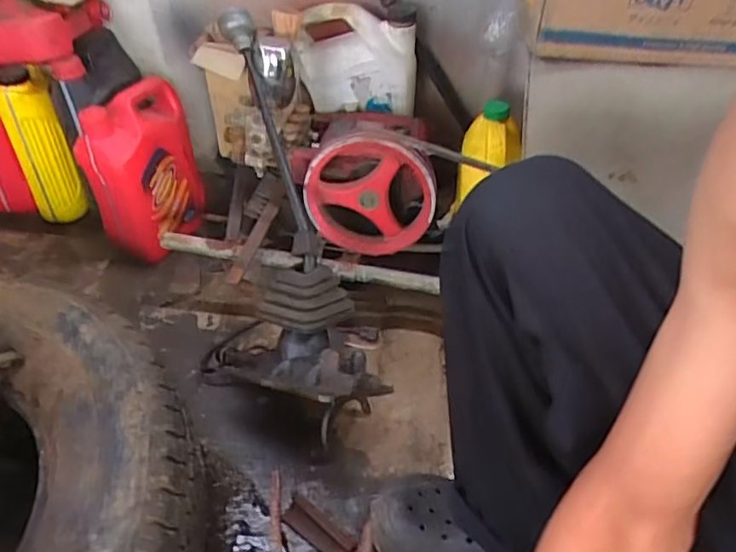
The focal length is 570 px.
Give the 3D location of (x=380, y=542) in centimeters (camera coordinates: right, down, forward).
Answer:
(1.4, 29.4, 63.1)

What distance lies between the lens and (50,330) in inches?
27.84

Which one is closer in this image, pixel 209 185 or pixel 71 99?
pixel 71 99

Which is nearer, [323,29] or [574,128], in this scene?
[574,128]

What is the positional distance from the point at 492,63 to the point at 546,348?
75.3cm

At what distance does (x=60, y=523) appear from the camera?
54.9 centimetres

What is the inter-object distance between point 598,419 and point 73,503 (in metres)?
0.493

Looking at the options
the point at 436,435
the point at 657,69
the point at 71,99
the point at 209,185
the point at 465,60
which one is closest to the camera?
the point at 657,69

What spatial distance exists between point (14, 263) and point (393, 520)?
0.838 meters

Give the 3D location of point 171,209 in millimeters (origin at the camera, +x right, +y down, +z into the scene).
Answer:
(-343, -115, 996)

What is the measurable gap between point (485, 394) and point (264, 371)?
0.335m

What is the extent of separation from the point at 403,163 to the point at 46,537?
57.8 centimetres

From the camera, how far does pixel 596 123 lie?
27.96 inches

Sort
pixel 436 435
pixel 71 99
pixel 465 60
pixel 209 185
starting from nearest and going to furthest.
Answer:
pixel 436 435, pixel 71 99, pixel 465 60, pixel 209 185

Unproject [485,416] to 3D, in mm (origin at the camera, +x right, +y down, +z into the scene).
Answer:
(106, 127, 513)

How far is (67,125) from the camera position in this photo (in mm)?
946

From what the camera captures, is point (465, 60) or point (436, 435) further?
point (465, 60)

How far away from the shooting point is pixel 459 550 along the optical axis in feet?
2.015

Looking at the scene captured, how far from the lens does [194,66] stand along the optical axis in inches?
36.30

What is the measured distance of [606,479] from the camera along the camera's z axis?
0.350 metres

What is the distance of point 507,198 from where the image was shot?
403mm

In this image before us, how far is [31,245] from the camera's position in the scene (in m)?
1.025

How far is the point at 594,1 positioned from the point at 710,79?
164 mm
